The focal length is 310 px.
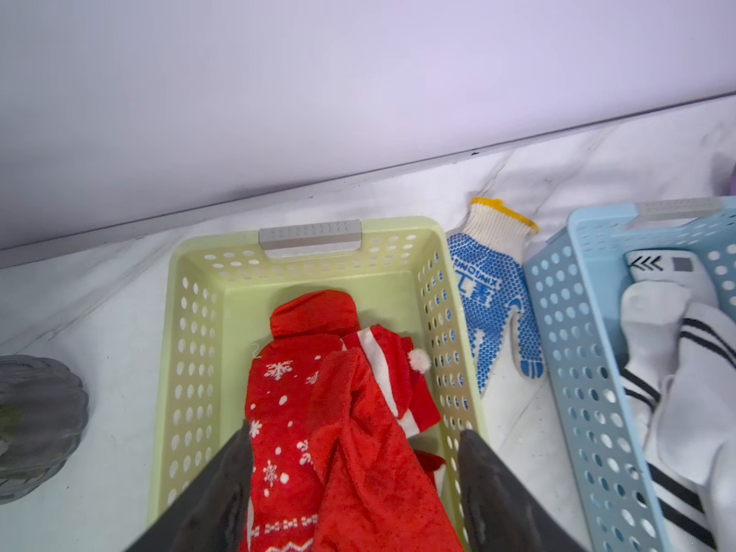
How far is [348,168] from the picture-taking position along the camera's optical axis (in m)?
0.361

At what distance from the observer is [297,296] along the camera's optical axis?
0.992 feet

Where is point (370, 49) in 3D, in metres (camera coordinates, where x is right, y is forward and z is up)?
(0.001, 0.242, 0.167)

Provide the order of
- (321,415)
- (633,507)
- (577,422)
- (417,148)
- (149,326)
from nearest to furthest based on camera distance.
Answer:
(321,415) < (633,507) < (577,422) < (149,326) < (417,148)

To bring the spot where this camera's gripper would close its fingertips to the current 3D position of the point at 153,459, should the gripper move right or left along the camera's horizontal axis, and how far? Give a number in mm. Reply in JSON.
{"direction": "left", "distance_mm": 128}

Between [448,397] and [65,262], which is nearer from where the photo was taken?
[448,397]

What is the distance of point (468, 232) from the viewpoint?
328 millimetres

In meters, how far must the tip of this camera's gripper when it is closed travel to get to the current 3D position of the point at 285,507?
0.150

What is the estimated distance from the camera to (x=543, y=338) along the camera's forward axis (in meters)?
0.296

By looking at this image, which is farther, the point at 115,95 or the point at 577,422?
the point at 577,422

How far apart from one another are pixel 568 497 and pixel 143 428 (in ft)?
1.207

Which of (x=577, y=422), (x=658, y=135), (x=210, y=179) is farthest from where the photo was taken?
(x=658, y=135)

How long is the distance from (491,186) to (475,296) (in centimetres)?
12.8

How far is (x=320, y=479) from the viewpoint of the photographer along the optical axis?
18.9 centimetres

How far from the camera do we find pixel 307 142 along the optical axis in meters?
0.309

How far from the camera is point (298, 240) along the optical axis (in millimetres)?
239

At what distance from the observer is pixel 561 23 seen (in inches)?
10.60

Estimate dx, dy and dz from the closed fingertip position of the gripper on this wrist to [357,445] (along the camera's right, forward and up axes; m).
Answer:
(-0.004, 0.095, -0.048)

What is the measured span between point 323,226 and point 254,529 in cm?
20.4

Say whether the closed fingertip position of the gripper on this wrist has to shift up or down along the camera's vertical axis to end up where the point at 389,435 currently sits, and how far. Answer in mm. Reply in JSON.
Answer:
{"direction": "down", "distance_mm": 50}

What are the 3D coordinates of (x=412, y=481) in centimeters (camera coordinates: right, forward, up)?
(2.8, 20.2, -12.4)

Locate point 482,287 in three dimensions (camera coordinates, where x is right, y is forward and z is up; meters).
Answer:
(0.114, 0.315, -0.011)

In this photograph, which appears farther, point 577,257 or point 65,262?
point 65,262

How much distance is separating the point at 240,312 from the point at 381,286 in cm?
13.8

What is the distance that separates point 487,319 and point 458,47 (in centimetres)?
22.9

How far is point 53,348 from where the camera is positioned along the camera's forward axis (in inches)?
10.96

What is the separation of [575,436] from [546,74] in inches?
12.69
